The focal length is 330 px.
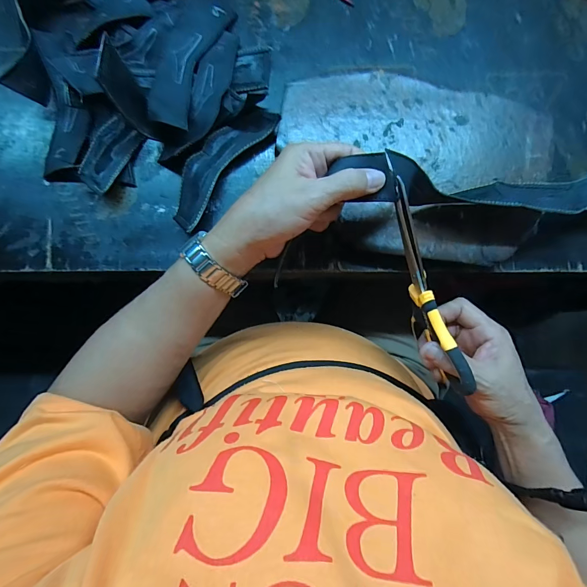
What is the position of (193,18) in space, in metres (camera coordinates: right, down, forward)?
(-0.093, -0.257, 0.312)

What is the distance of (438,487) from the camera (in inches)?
7.54

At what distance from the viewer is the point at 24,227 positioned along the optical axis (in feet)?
1.03

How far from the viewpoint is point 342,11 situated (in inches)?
13.48

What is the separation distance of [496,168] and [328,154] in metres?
0.19

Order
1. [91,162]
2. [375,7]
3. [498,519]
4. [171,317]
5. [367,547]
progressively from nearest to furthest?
[367,547], [498,519], [171,317], [91,162], [375,7]

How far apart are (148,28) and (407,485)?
42.4 centimetres

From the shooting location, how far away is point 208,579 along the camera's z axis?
144 millimetres

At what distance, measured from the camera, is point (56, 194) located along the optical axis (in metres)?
0.31

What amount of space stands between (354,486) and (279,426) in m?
0.06

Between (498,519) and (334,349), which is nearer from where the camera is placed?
(498,519)

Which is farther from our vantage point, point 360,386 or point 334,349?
point 334,349

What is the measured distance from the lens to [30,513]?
17.6cm

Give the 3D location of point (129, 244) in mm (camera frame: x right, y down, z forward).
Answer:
(-157, -47, 319)

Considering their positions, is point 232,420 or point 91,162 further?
point 91,162

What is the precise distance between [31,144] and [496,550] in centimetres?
46.3

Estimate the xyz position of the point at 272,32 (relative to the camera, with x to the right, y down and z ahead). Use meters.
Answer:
(-0.021, -0.262, 0.335)

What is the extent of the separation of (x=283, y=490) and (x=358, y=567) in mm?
47

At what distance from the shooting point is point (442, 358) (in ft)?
0.92

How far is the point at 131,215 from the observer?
320 mm

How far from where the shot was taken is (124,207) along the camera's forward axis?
320mm

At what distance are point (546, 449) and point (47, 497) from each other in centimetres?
36.6

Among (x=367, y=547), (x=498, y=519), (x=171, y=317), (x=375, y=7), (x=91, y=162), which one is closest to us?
(x=367, y=547)
